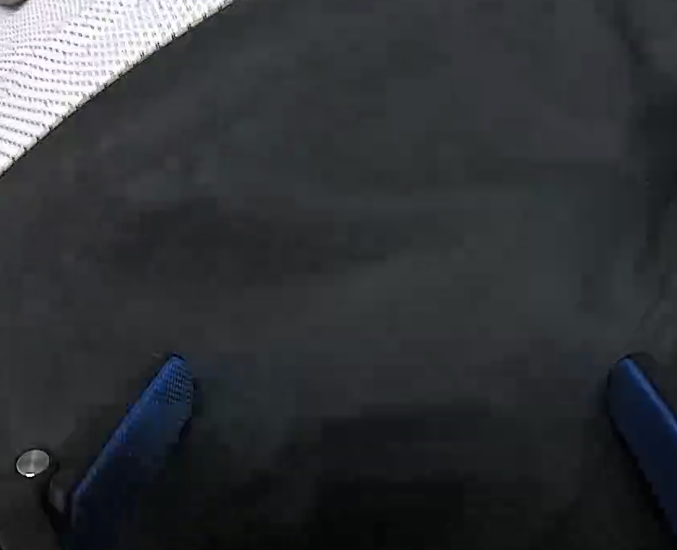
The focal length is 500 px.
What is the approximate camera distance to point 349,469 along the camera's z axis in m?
0.110

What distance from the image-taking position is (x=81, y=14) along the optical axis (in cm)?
33.8

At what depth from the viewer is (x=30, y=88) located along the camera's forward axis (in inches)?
11.46

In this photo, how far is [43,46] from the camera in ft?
1.083

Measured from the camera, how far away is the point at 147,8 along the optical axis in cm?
29.7
